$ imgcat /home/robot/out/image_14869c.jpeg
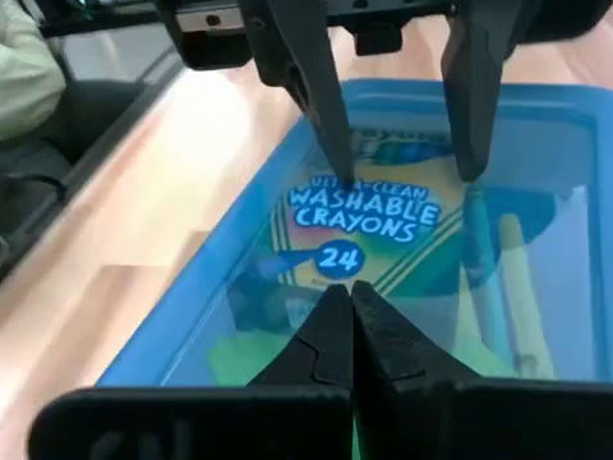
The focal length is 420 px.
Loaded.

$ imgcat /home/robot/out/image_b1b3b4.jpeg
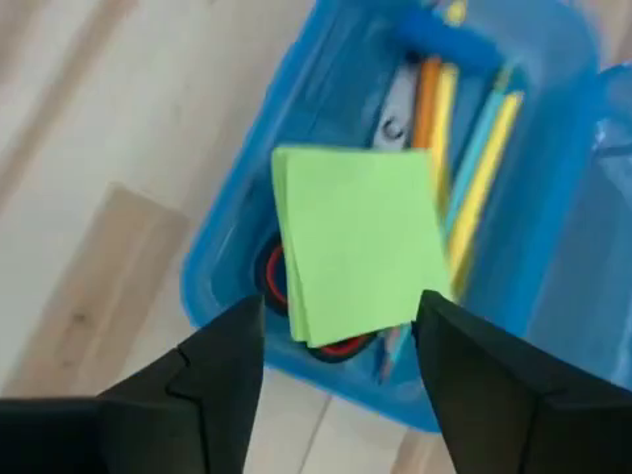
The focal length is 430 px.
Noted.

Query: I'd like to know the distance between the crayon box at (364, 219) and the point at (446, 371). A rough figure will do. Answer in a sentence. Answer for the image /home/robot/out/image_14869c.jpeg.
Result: Going straight from the crayon box at (364, 219) to the point at (446, 371) covers 8 cm.
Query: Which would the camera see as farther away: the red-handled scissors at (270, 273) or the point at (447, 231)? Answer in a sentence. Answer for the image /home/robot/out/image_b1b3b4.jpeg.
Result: Between the red-handled scissors at (270, 273) and the point at (447, 231), the object deeper in the scene is the point at (447, 231).
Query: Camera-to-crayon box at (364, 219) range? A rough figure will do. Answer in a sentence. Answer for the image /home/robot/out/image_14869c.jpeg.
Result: The distance between the lens and the crayon box at (364, 219) is 14 cm.
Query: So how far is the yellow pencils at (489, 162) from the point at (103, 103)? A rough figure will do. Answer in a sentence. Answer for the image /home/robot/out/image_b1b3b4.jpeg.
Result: The point at (103, 103) lies at a distance from the yellow pencils at (489, 162) of about 19 cm.
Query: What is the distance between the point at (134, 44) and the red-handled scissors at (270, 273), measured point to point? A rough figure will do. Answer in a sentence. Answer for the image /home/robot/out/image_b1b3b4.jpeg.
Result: The distance from the point at (134, 44) to the red-handled scissors at (270, 273) is 12 cm.
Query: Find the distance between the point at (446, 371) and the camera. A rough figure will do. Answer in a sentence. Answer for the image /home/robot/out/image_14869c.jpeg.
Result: By my estimate, the point at (446, 371) is 6 cm from the camera.
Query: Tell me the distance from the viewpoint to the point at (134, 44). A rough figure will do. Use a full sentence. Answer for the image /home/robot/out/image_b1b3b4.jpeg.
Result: The distance between the camera and the point at (134, 44) comes out to 19 cm.
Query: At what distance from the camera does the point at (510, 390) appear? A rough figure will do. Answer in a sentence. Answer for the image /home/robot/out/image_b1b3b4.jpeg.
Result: The point at (510, 390) lies at roughly 7 cm from the camera.
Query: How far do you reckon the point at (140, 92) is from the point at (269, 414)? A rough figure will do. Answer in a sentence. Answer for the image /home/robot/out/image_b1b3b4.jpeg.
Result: A straight line from the point at (140, 92) to the point at (269, 414) would be 16 cm long.
